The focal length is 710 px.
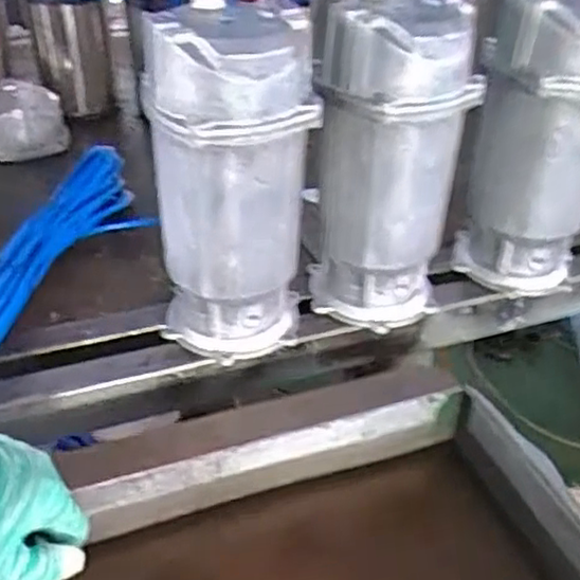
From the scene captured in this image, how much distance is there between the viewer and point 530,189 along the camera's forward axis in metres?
0.718

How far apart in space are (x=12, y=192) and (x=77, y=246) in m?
0.192

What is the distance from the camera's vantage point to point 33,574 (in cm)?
44.6

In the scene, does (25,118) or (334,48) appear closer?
(334,48)

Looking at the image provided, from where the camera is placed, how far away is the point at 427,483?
2.396ft

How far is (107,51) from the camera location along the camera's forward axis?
1.197 m

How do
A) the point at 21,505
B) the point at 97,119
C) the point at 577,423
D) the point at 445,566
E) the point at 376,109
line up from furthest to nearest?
the point at 577,423 > the point at 97,119 > the point at 445,566 > the point at 376,109 > the point at 21,505

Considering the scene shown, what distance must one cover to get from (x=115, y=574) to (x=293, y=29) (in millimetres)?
477

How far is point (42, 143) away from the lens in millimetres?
1017

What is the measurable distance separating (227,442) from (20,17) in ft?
2.982

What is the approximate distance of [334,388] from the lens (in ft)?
2.145

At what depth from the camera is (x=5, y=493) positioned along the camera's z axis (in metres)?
0.451

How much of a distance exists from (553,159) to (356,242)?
0.697 ft

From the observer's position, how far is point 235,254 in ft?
1.952

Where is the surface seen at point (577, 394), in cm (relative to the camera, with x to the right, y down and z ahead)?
(76.2, 27.6, 189.7)

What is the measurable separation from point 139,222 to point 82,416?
0.266 m

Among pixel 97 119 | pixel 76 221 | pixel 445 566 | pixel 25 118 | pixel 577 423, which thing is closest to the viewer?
pixel 445 566

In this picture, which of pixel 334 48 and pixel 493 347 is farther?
pixel 493 347

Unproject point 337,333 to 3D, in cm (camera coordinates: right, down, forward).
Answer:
(4.7, 4.4, 71.1)

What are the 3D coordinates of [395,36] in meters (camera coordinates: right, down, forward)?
(0.083, -0.200, 0.559)

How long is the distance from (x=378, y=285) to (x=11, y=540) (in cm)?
40.5

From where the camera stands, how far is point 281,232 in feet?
1.989

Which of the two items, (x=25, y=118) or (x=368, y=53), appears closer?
(x=368, y=53)
